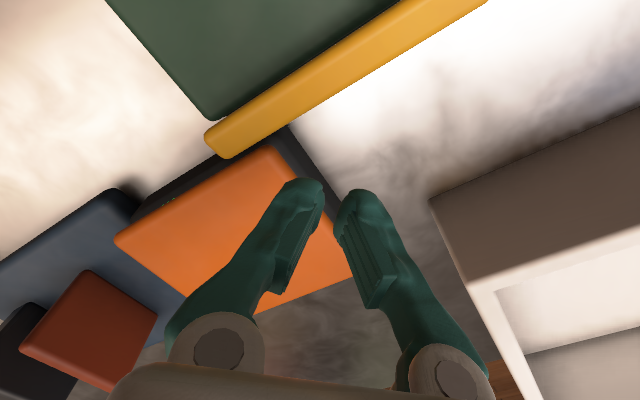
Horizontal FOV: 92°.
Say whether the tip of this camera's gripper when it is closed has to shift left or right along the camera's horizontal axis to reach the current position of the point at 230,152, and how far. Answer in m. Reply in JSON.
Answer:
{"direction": "left", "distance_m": 0.052}

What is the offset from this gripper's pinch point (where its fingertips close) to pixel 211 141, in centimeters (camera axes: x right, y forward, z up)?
(-6.0, 3.9, 3.3)

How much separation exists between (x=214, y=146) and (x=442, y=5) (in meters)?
0.124

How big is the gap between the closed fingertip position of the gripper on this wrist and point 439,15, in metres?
0.092

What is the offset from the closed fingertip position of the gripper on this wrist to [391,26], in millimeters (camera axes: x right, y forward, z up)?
(27, 8, 75)

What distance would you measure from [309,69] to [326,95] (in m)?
0.015

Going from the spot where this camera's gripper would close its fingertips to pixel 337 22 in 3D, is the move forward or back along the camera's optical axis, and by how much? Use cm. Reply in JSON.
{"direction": "forward", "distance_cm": 3.3}

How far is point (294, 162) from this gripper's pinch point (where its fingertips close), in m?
0.101

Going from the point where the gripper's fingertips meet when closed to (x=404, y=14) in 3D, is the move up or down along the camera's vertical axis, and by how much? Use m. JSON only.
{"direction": "up", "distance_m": 0.079}

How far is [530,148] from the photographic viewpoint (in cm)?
25.3

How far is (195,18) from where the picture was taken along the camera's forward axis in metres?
0.156

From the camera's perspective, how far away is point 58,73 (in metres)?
0.223

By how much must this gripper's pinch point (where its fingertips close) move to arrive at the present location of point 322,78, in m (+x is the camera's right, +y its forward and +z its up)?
(-0.002, 0.021, 0.059)

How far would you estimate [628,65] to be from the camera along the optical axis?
0.215 metres

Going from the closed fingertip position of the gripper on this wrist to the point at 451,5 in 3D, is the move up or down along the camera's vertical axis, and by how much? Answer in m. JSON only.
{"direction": "up", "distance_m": 0.082}

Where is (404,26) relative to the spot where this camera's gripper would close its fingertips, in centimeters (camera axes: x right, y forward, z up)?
(3.2, 0.8, 7.6)

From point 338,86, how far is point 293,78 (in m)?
0.022

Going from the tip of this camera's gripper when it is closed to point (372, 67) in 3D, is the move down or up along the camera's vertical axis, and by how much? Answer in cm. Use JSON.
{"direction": "up", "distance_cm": 6.3}

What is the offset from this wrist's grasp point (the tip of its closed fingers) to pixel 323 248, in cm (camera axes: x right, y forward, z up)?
(-0.1, 10.9, -3.4)

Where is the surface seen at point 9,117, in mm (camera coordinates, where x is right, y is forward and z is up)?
(-243, 242, 65)
